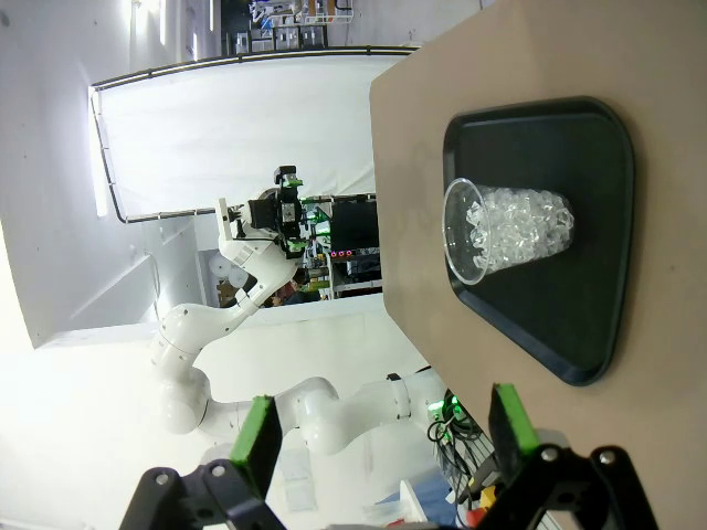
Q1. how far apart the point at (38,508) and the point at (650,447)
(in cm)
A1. 205.1 cm

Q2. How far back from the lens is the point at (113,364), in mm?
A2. 1121 mm

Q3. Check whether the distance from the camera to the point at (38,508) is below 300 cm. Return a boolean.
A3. True

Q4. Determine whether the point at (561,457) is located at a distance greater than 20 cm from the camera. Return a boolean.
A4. False

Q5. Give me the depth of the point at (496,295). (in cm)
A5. 54.4 cm

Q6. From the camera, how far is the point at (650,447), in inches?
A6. 10.3 in

